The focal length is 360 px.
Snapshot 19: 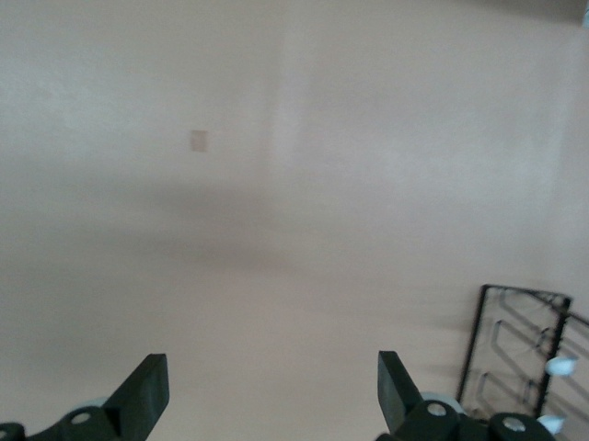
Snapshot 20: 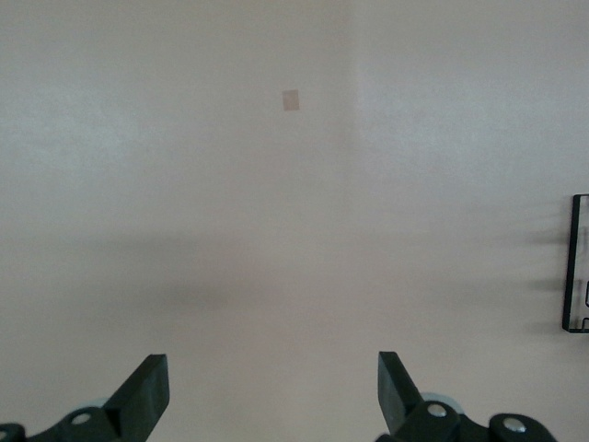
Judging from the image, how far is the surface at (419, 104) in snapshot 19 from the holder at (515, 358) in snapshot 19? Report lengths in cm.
It comes to 41.8 cm.

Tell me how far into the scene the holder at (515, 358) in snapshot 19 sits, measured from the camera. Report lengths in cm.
Maybe 55.3 cm.

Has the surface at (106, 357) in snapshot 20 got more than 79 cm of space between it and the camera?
No.

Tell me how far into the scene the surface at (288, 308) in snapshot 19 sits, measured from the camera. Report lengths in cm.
54.0 cm or so.

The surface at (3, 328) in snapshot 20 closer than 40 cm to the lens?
No.

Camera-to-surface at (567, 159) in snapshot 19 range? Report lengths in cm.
Depth: 50.6 cm.

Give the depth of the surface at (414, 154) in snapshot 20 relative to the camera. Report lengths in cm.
Approximately 55.0 cm.

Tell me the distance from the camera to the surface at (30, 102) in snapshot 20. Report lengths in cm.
About 53.9 cm.

